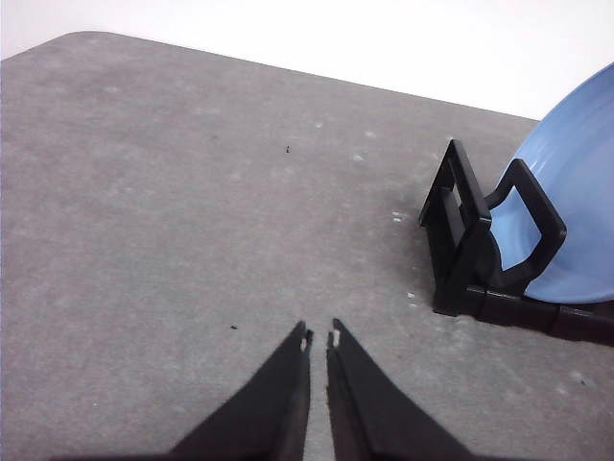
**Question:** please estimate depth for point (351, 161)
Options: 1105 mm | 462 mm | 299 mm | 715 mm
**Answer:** 462 mm

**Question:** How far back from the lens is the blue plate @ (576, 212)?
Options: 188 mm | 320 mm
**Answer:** 320 mm

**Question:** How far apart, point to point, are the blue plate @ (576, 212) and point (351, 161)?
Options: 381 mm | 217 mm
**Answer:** 217 mm

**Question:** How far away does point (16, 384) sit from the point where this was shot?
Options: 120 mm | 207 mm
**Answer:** 207 mm

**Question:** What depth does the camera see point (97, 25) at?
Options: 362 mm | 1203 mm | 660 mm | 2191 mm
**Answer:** 660 mm

